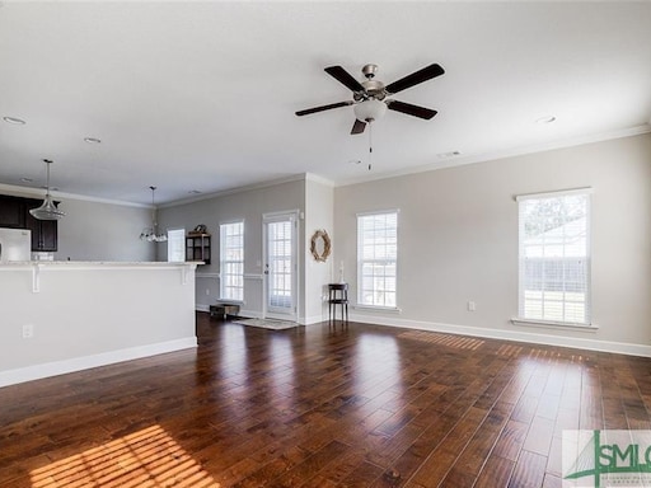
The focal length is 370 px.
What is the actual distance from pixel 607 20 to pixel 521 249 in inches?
130

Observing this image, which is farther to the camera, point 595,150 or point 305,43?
point 595,150

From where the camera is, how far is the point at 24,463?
1925 mm

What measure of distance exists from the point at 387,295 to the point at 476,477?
4.52 metres

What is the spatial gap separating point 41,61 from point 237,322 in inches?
197

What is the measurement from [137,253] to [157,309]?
18.3 feet

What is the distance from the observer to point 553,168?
5.16m

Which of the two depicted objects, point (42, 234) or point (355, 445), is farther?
point (42, 234)

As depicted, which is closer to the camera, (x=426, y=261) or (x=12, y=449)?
(x=12, y=449)

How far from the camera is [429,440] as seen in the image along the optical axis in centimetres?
238

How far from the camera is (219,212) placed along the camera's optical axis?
7.96m

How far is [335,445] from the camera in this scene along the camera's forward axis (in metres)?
2.26

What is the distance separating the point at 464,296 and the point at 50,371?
5.35m

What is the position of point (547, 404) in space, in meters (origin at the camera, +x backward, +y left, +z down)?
(-3.04, -1.70, 1.25)

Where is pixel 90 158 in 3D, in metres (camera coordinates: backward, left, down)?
(-5.23, 3.50, -1.28)

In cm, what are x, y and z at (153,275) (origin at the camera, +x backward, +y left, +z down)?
(-435, 211, 38)

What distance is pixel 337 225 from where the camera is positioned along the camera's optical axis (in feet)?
23.4

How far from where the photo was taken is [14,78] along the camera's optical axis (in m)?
2.86

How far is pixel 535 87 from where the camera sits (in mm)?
3440

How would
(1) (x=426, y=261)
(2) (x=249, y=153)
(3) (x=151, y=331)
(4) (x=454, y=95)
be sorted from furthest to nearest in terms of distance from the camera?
(1) (x=426, y=261), (2) (x=249, y=153), (3) (x=151, y=331), (4) (x=454, y=95)

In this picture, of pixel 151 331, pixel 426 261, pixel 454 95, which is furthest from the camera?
pixel 426 261

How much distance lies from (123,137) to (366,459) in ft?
14.4

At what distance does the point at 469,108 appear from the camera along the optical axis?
12.7 feet
